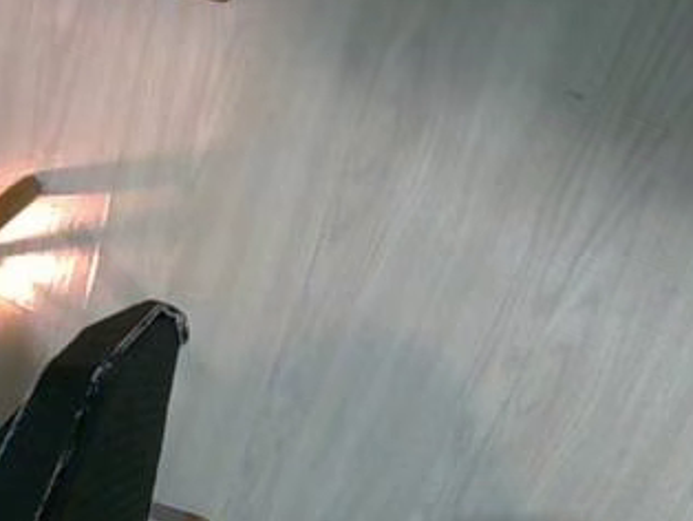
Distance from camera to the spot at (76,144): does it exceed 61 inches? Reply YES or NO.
NO
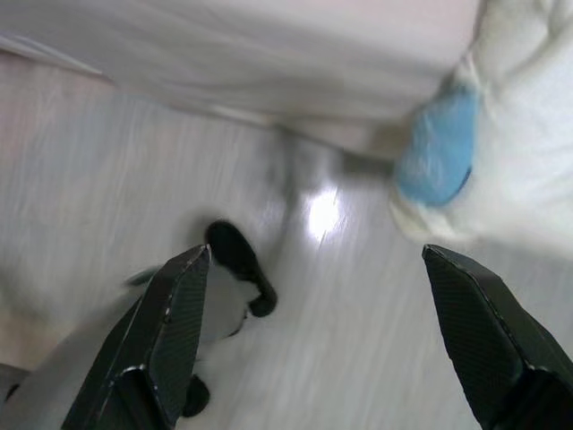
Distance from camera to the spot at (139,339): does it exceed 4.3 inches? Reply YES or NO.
NO
